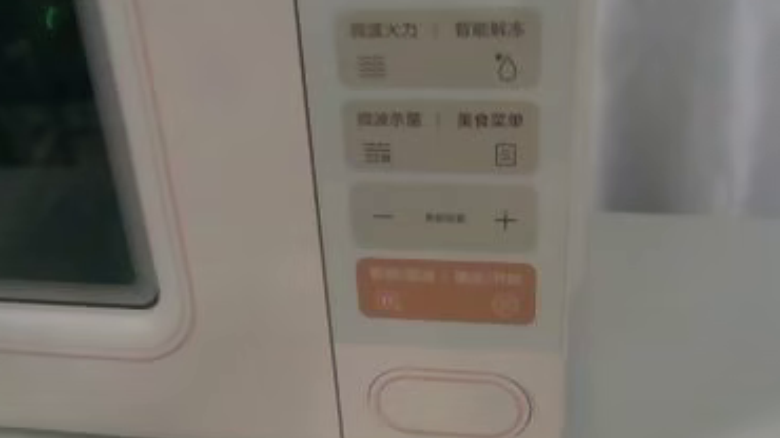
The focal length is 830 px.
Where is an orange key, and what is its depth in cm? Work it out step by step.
Pixel: (450, 293)
Edges: (356, 288), (535, 294)
Size in pixels = sqrt((535 - 356)^2 + (294 - 288)^2) = 179 px
Actual size: about 5.9 cm
Distance from the camera = focal length * actual size / size in pixels = 830 * 5.9 / 179 = 27.4 cm
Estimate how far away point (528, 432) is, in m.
0.296
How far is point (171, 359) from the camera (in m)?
0.305
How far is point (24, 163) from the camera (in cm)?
28.2
